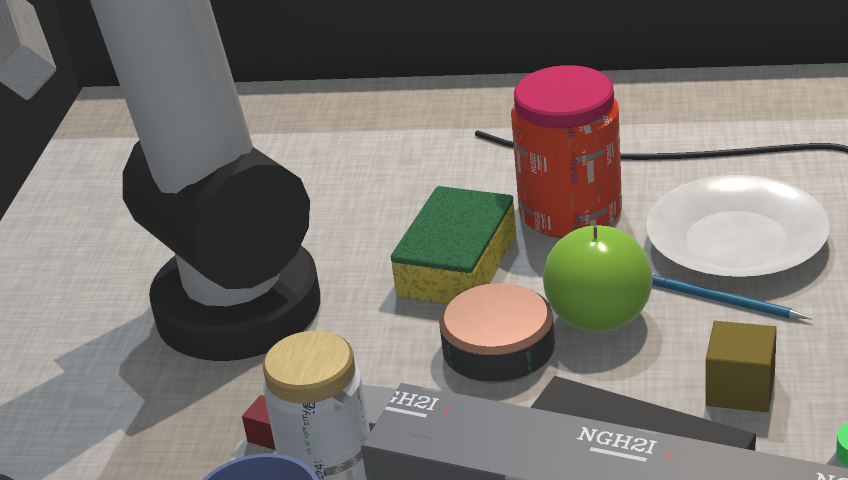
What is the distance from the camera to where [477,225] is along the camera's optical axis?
48.13 inches

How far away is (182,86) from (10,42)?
0.741 feet

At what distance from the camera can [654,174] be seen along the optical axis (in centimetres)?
133.2

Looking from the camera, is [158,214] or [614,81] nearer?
[158,214]

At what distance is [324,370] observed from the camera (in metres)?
0.94

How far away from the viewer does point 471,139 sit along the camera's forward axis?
141.3 centimetres

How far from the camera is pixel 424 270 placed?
1194mm

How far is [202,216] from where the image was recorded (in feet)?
3.60

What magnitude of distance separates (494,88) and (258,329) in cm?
43.8

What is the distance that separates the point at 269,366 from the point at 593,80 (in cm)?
42.1

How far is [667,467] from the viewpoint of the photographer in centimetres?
76.4

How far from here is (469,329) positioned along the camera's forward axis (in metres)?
1.12

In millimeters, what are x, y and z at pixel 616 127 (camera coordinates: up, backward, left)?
(91, -1228, -155)

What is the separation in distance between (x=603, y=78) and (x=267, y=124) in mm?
383

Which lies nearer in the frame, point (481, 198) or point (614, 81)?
point (481, 198)

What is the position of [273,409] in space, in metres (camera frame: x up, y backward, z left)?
(-0.106, -0.953, 0.094)

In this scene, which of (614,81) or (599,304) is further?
(614,81)
